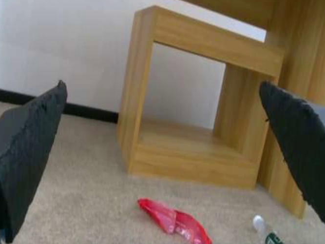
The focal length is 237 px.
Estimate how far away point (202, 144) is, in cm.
110.9
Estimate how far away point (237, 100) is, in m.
1.212
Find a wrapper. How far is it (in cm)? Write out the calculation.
Location: (177, 221)
Opposite edges: (138, 206), (210, 238)
Apparent span = sqrt((210 - 138)**2 + (238 - 206)**2) = 79 px
Actual span ~ 21.5 cm
Depth = focal length * actual span / apparent span = 237 * 21.5 / 79 = 64.5 cm
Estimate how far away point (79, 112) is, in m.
1.300
